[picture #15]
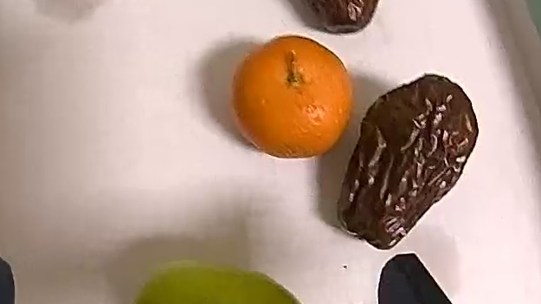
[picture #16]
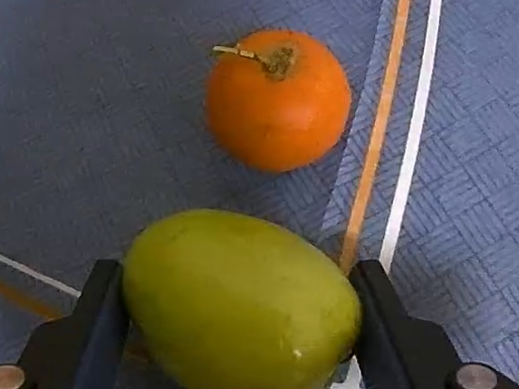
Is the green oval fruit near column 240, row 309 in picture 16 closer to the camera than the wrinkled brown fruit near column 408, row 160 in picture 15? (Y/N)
Y
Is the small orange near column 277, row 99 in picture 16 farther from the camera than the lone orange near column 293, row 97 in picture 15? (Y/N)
N
